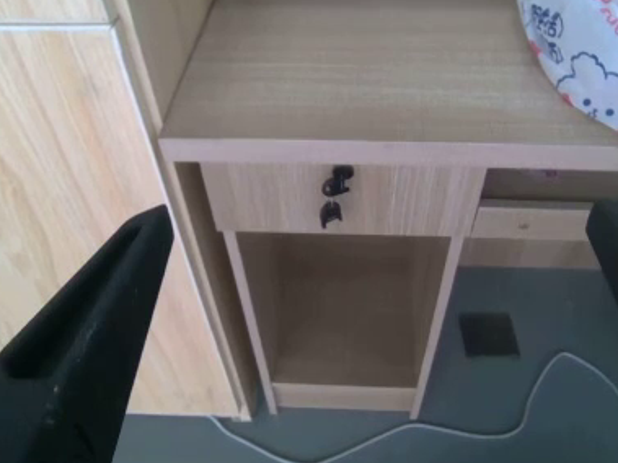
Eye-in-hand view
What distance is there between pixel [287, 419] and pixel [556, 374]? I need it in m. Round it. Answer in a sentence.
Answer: Pixel [287, 419] and pixel [556, 374] sit about 0.56 metres from each other.
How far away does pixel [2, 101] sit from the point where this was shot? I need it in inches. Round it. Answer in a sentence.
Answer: In this image, the depth of pixel [2, 101] is roughly 20 inches.
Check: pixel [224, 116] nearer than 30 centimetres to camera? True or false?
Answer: false
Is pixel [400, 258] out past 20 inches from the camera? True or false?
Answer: true
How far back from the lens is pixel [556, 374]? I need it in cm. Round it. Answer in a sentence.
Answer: Pixel [556, 374] sits 108 centimetres from the camera.
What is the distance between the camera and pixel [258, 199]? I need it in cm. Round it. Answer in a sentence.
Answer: Pixel [258, 199] sits 59 centimetres from the camera.
